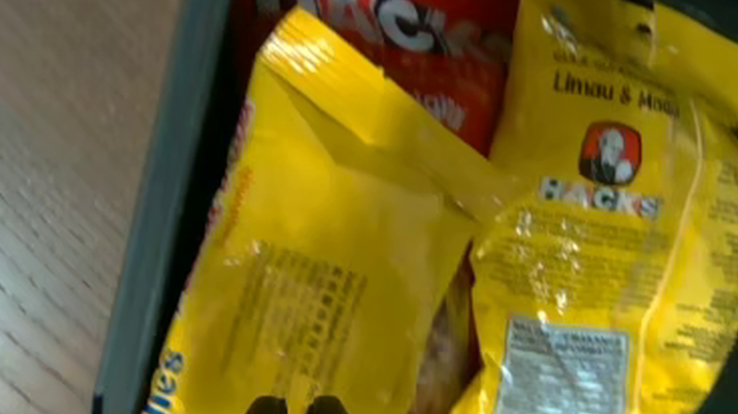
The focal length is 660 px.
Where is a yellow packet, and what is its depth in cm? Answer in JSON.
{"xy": [356, 191], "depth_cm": 13.3}
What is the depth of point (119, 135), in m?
0.193
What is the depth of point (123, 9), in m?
0.187
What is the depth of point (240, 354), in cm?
12.9
